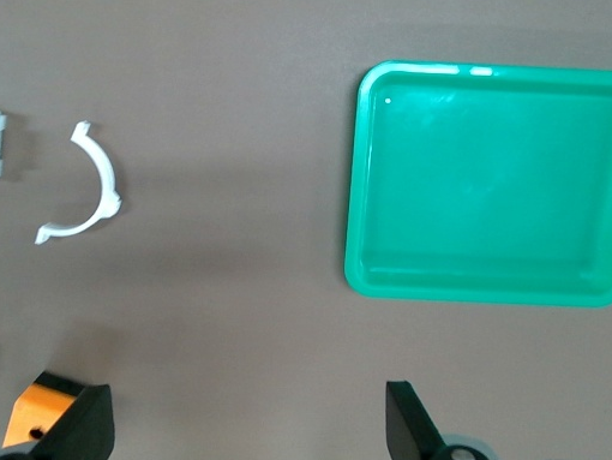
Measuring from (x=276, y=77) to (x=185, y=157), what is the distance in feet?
0.451

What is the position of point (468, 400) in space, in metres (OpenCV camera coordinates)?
(0.211, 0.222, 0.618)

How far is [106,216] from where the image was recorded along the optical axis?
1.715ft

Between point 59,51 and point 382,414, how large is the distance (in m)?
0.590

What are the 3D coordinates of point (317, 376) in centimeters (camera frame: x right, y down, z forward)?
(1.4, 18.8, 60.2)

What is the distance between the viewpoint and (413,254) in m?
0.564

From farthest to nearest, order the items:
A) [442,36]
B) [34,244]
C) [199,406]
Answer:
[199,406] > [34,244] > [442,36]

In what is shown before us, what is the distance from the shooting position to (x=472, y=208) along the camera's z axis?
21.78 inches

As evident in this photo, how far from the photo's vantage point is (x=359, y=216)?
531 millimetres

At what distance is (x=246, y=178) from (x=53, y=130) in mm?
228

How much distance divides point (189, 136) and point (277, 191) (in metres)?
0.119

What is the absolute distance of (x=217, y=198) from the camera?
53.9cm

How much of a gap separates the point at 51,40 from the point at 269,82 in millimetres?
245

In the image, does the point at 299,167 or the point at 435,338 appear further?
the point at 435,338

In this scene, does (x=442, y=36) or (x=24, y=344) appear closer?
(x=442, y=36)

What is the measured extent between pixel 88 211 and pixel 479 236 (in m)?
0.466

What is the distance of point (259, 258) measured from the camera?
1.836ft

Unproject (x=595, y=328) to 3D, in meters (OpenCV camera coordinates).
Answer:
(0.361, 0.123, 0.598)

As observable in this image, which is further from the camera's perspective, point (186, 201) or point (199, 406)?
point (199, 406)

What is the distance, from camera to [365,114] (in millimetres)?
497

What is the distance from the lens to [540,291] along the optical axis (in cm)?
56.1

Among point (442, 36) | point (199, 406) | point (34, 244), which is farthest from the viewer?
point (199, 406)

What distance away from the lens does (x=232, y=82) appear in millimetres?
507
